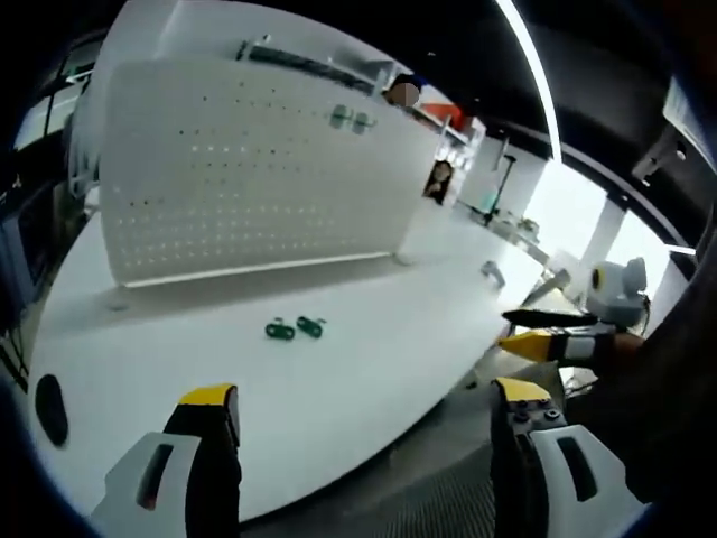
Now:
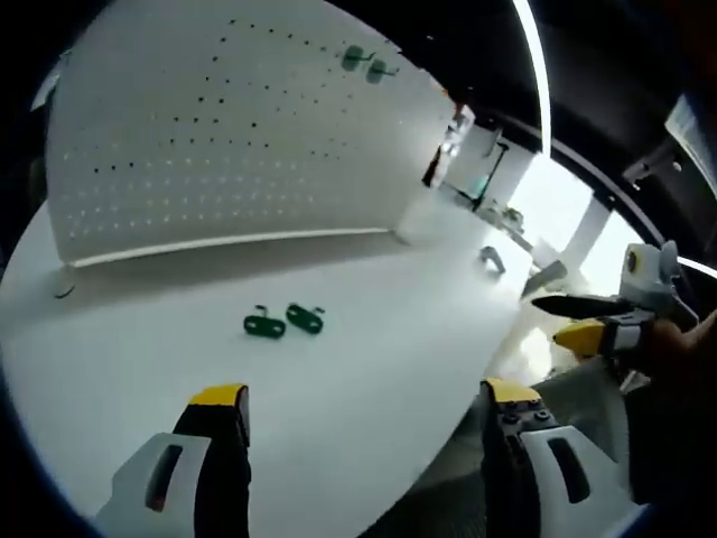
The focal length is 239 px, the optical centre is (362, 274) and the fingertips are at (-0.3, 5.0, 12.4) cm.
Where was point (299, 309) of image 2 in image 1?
[306, 320]
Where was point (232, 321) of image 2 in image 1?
[255, 328]
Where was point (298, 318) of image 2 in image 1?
[305, 326]
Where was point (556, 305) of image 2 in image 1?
[520, 317]
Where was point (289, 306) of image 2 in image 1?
[298, 317]
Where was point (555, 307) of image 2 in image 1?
[518, 319]
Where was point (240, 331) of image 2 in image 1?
[261, 334]
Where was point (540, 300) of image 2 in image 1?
[508, 313]
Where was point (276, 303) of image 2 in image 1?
[289, 316]
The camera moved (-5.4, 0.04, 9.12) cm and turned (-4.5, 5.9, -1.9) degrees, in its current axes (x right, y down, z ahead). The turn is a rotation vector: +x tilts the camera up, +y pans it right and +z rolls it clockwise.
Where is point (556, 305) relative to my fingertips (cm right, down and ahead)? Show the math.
In image 1: (520, 317)
Lens distortion: too large to triangulate
Estimated depth: about 21.0 cm
Right of the camera: about 22.9 cm
Down from the camera: about 3.7 cm
From the fingertips = (right, down, depth) - fingertips = (22.9, 3.7, 21.0) - (-0.3, 5.0, 12.4) = (23.2, -1.3, 8.6) cm
If I closed now, would that point be between the fingertips? no
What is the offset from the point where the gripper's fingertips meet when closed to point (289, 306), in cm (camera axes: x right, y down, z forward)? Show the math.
In image 1: (298, 317)
Lens distortion: too large to triangulate
Estimated depth: about 25.2 cm
Right of the camera: about -8.0 cm
Down from the camera: about 3.6 cm
From the fingertips = (right, down, depth) - fingertips = (-8.0, 3.6, 25.2) - (-0.3, 5.0, 12.4) = (-7.7, -1.4, 12.8) cm
If I closed now, would that point be between the fingertips? no
